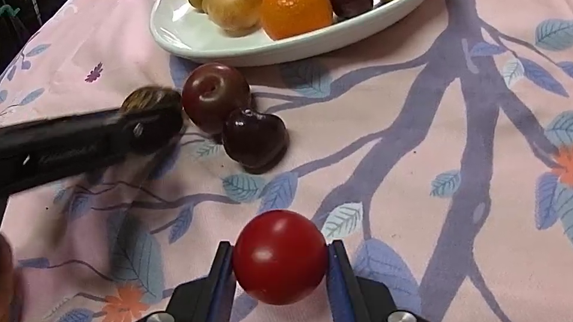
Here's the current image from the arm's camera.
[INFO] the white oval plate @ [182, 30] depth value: 0.295 m
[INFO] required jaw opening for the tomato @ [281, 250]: 0.029 m
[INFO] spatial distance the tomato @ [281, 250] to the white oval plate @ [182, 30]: 0.249 m
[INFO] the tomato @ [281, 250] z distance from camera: 0.105 m
